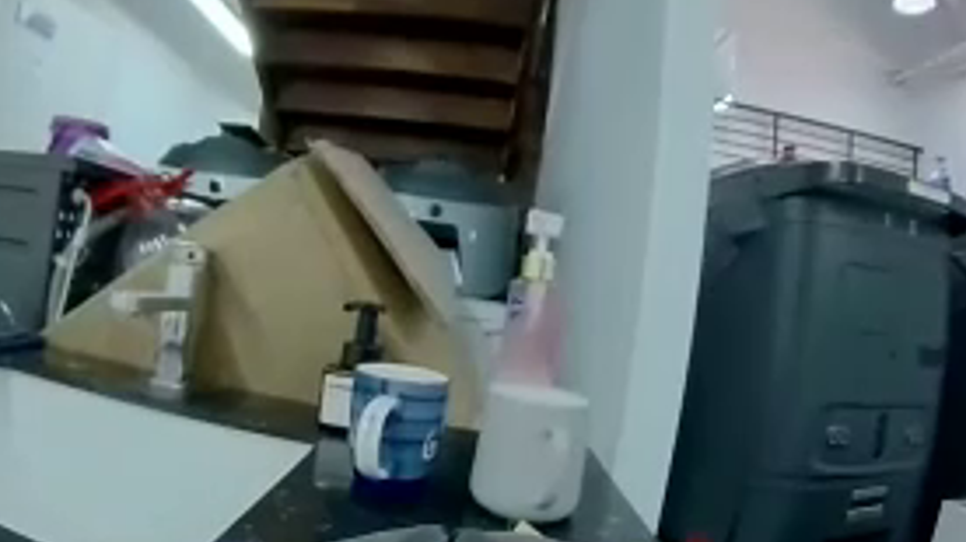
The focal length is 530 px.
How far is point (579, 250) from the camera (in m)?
1.370
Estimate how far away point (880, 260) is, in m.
0.811
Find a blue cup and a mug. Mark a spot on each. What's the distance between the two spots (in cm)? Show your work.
Blue cup: at (400, 407), depth ≈ 37.6 cm
Mug: at (530, 456), depth ≈ 35.8 cm
Gap across the image ≈ 9.8 cm
Depth gap = 37.6 − 35.8 = 1.8 cm
Total distance = √(gap across the image² + depth gap²) = √(9.8² + 1.8²) = 10.0 cm
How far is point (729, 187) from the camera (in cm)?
97.3
